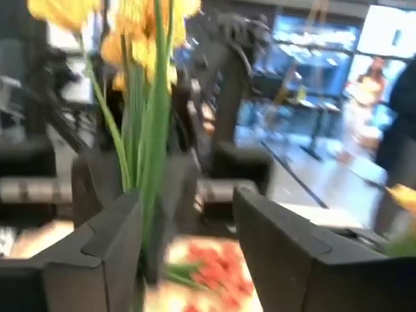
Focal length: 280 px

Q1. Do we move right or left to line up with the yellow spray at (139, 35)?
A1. The lateral correction needed for the yellow spray at (139, 35) is to the left.

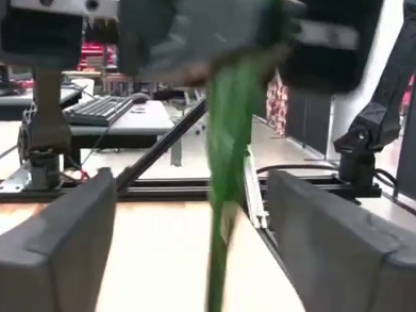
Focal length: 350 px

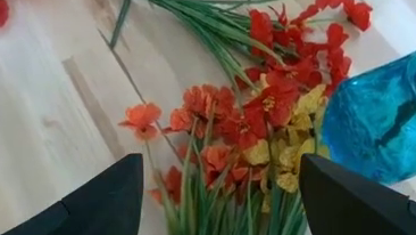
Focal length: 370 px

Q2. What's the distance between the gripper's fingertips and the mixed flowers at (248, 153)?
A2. The separation between the fingertips and the mixed flowers at (248, 153) measures 15 centimeters.

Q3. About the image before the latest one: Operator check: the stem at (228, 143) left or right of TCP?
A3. Relative to the end effector, the stem at (228, 143) falls on the right.

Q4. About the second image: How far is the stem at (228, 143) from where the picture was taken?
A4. The camera's distance to the stem at (228, 143) comes out to 11 centimeters.

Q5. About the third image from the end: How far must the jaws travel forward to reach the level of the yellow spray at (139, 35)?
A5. The approach-axis offset between the TCP and the yellow spray at (139, 35) is 5 centimeters.

